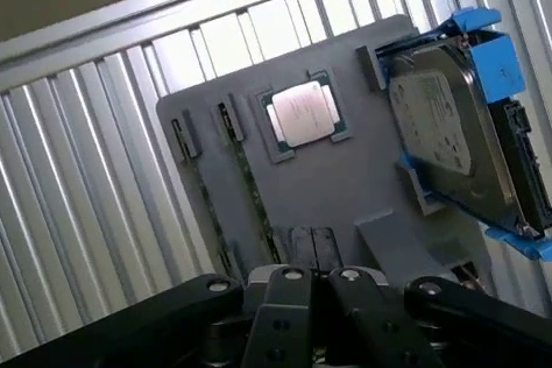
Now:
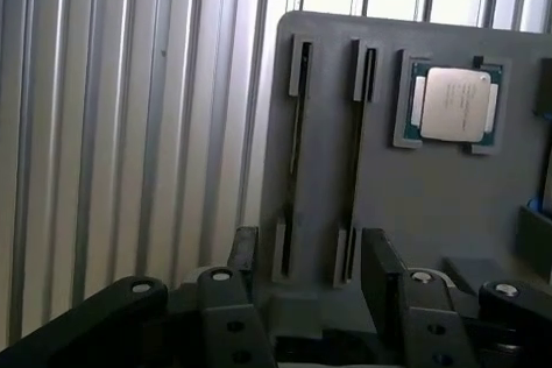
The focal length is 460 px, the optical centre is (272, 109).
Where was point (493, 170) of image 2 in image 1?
[360, 146]
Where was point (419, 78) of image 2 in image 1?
[269, 106]
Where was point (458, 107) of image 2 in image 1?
[306, 114]
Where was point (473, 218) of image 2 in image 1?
[363, 187]
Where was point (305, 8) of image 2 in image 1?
[172, 91]
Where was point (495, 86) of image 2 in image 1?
[326, 87]
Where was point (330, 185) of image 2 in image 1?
[246, 210]
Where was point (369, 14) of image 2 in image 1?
[219, 74]
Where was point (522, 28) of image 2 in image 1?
[335, 33]
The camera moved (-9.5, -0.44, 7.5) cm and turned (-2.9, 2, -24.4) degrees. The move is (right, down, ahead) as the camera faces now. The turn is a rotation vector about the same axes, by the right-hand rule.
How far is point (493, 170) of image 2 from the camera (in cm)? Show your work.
Match in image 1: (360, 146)
Lens distortion: small
Corrected for the turn = (360, 146) rotated by (2.9, -2, 24.4) degrees = (326, 153)
Disparity in x = 326 - 493 = -167 px
Pixels from centre = 326 - 272 = 54 px
Depth = (focal length * move right - pixels from centre * move ahead) / disparity = (460 * (-9.5) - 54 * 7.5) / (-167) = (-4370 - 405) / (-167) = -4775 / (-167) = 28.6 cm
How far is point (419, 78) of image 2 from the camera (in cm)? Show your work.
Match in image 1: (269, 106)
Lens distortion: small
Corrected for the turn = (269, 106) rotated by (2.9, -2, 24.4) degrees = (260, 79)
Disparity in x = 260 - 419 = -159 px
Pixels from centre = 260 - 272 = -12 px
Depth = (focal length * move right - pixels from centre * move ahead) / disparity = (460 * (-9.5) - (-12) * 7.5) / (-159) = (-4370 - (-90)) / (-159) = -4280 / (-159) = 26.9 cm
